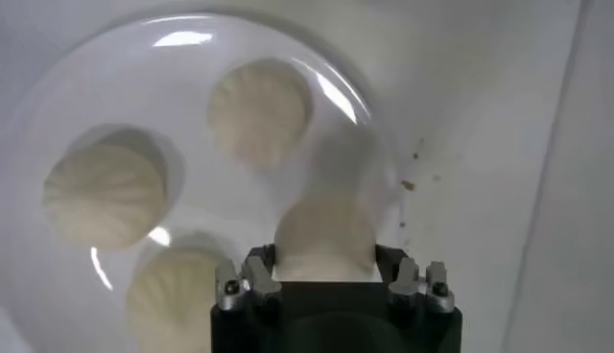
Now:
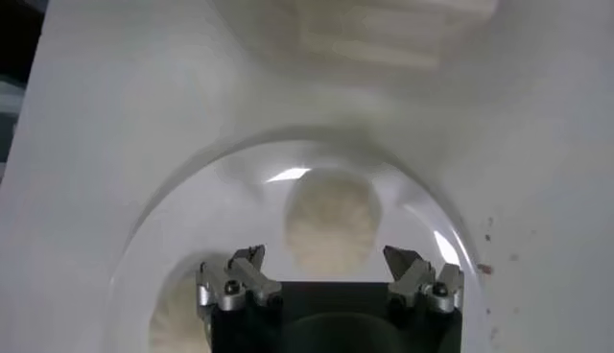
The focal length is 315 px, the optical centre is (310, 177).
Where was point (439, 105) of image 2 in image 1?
[390, 17]
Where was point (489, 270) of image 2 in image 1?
[412, 187]
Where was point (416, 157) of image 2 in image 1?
[358, 66]
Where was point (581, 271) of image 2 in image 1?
[494, 199]
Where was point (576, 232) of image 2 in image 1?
[496, 163]
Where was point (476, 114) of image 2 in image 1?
[425, 33]
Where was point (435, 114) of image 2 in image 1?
[384, 25]
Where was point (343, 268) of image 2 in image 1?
[269, 165]
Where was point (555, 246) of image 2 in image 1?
[476, 173]
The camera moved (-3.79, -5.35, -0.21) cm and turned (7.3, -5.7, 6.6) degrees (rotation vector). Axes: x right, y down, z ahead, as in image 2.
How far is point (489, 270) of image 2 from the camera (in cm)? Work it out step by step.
Same point in image 1: (412, 187)
Lens distortion: small
Corrected for the turn = (412, 187) rotated by (-7.3, 5.7, -6.6) degrees = (452, 214)
Disparity in y = 214 − 270 = -56 px
Pixels from centre = 214 − 177 = 37 px
Depth = (focal length × move down − pixels from centre × move ahead) ÷ disparity = (315 × (-5.35) − 37 × (-0.21)) ÷ (-56) = (-1685.25 − (-7.77)) ÷ (-56) = -1677.48 ÷ (-56) = 30.0 cm
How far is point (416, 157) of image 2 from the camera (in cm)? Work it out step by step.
Same point in image 1: (358, 66)
Lens distortion: small
Corrected for the turn = (358, 66) rotated by (-7.3, 5.7, -6.6) degrees = (378, 101)
Disparity in y = 101 − 157 = -56 px
Pixels from centre = 101 − 177 = -76 px
Depth = (focal length × move down − pixels from centre × move ahead) ÷ disparity = (315 × (-5.35) − (-76) × (-0.21)) ÷ (-56) = (-1685.25 − 15.96) ÷ (-56) = -1701.21 ÷ (-56) = 30.4 cm
